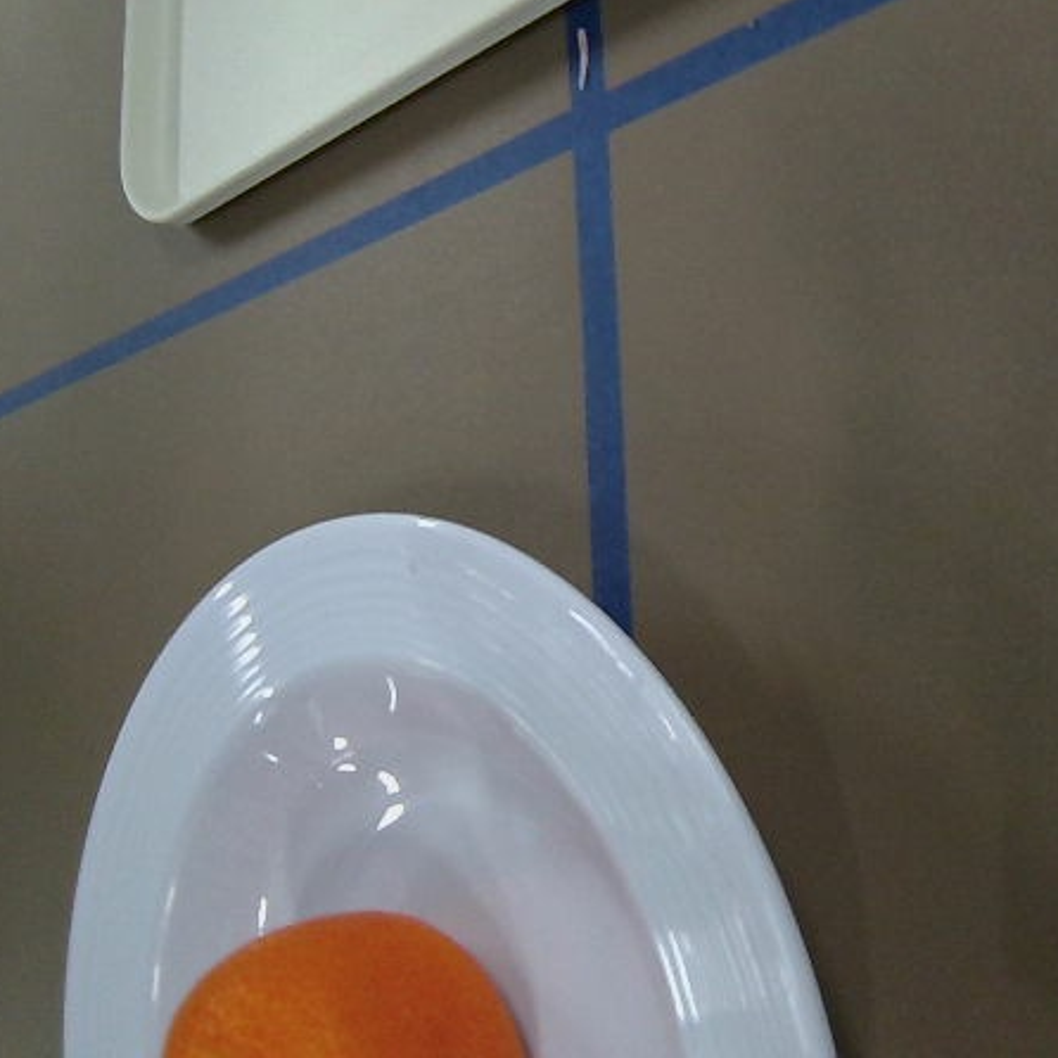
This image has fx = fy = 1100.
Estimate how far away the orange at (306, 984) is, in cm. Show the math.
True span ≈ 5.5 cm
Endpoints: (200, 984), (492, 984)
Span in the image = 492 − 200 = 292 px
Distance = focal length × true span ÷ span in the image = 1100 × 5.5 ÷ 292 = 20.7 cm
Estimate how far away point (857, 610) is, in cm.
19.5
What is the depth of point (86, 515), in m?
0.387
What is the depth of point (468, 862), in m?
0.228
